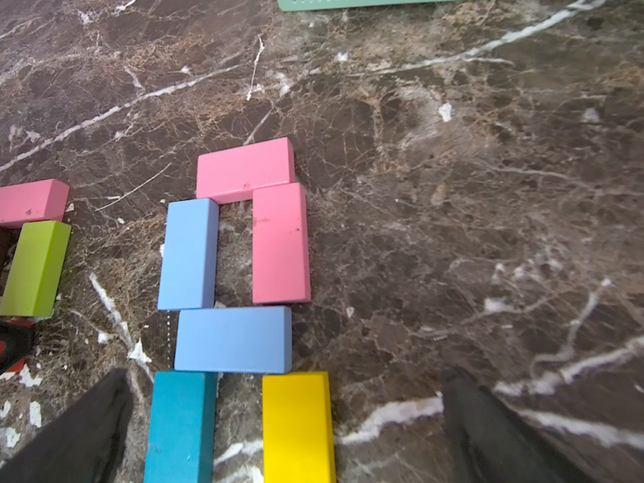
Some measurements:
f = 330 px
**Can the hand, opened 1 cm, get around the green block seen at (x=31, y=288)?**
no

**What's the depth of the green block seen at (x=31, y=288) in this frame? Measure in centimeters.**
around 21.6 cm

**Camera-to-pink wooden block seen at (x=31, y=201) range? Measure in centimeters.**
around 24.2 cm

